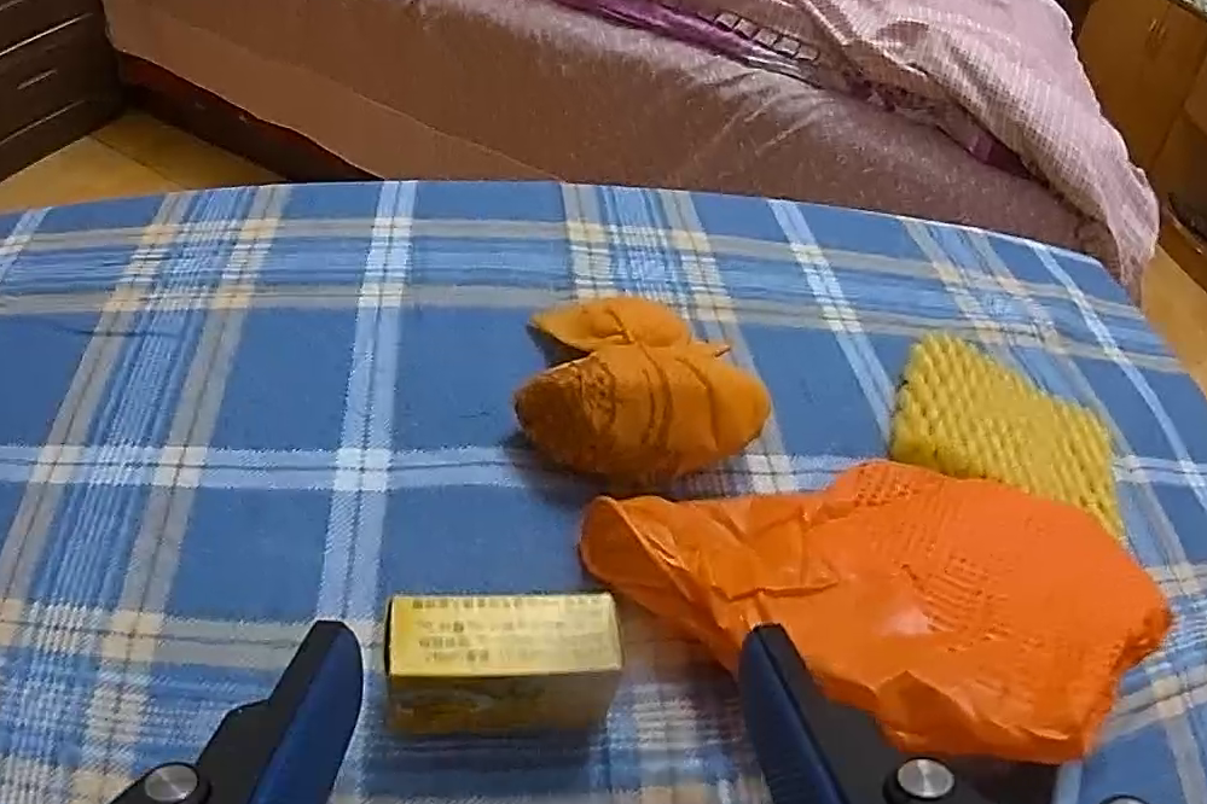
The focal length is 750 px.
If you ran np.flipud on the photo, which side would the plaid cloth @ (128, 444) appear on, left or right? left
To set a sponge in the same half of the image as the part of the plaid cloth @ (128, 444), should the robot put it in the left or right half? left
